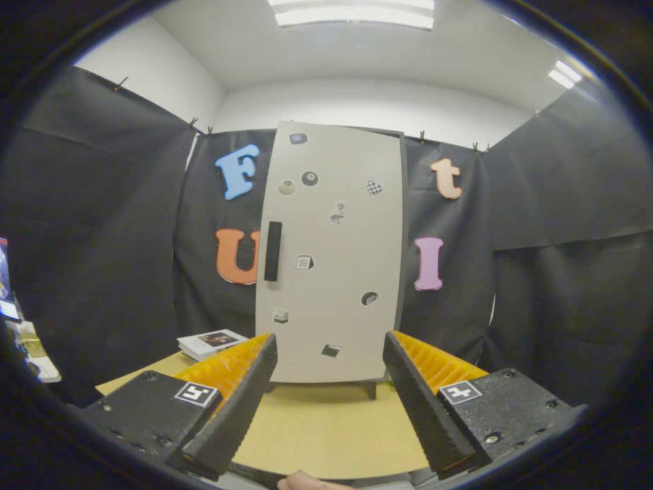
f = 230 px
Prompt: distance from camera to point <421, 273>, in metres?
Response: 1.05 metres

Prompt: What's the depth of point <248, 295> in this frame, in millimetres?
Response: 1055 millimetres

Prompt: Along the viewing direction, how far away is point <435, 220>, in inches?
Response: 43 inches

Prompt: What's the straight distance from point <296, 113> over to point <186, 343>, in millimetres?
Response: 1775 millimetres

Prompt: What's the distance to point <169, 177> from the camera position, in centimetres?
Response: 99 centimetres

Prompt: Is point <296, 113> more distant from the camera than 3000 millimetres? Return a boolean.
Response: false

